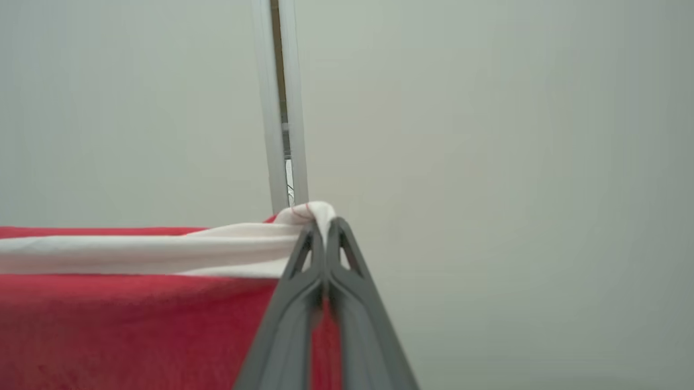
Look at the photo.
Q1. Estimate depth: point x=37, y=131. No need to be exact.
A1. 72 centimeters

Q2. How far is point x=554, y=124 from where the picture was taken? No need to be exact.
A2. 66 centimeters

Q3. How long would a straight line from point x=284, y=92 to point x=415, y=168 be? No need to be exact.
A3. 31 centimeters

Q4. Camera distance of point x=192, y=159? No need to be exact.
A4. 71 centimeters

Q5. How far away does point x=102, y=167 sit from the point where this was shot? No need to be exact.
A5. 72 centimeters

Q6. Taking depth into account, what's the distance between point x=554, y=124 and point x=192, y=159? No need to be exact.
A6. 74 centimeters

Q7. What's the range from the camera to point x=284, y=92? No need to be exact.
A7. 68 centimeters

